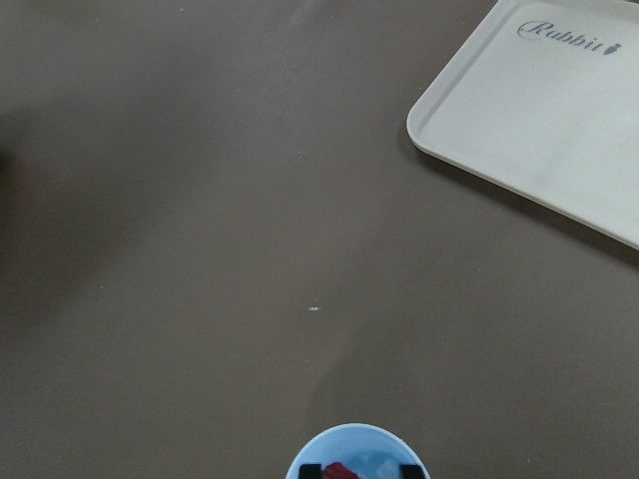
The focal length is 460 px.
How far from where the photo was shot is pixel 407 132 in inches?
16.27

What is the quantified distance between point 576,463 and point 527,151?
9.04 inches

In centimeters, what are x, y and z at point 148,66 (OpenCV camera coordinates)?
(-20.1, -20.0, 53.7)

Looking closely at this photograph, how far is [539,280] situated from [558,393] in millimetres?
77

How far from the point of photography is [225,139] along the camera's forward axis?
459mm

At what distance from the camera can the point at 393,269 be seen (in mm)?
358

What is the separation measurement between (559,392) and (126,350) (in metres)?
0.32

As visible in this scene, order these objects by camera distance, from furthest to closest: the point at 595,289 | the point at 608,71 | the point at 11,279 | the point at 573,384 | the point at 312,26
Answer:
the point at 312,26 → the point at 11,279 → the point at 608,71 → the point at 595,289 → the point at 573,384

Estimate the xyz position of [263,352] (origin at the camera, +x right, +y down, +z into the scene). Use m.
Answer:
(-0.044, 0.087, 0.351)

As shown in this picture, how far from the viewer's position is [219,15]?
551 millimetres

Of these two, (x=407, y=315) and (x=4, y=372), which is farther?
(x=4, y=372)

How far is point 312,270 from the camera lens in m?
0.37

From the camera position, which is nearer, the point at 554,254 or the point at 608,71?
the point at 554,254

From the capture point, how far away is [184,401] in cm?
34.7

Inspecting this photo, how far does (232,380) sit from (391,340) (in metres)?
0.12

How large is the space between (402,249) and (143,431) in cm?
23.9

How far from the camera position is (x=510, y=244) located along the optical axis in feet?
1.13

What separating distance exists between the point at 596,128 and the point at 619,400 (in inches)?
8.33

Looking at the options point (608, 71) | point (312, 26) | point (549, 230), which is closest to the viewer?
point (549, 230)

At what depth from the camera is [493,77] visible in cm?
41.7

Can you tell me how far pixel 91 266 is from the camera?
0.42m

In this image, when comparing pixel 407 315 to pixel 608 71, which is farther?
pixel 608 71

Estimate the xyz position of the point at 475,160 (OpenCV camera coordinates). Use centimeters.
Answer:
(12.8, -6.4, 38.2)
